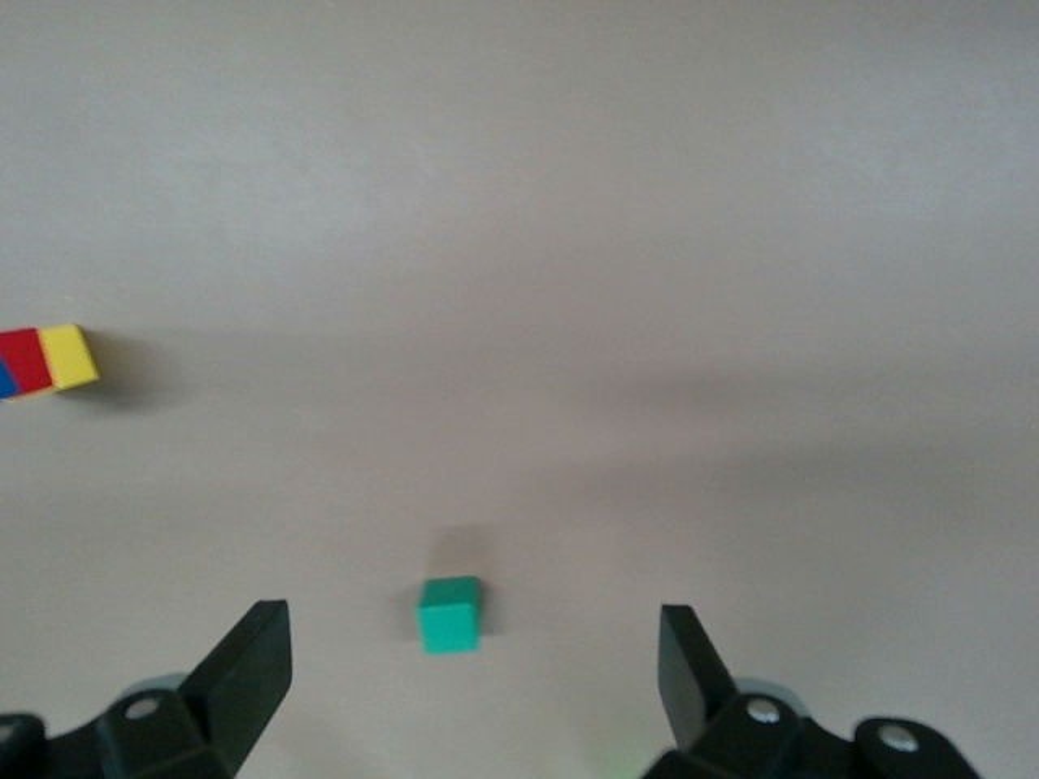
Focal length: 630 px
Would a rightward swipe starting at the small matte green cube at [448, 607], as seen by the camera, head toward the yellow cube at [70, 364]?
No.
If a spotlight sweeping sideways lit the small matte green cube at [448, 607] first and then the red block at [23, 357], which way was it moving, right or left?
Left.
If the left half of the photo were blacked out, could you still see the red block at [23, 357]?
No.
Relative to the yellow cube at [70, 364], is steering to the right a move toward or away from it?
Away from.
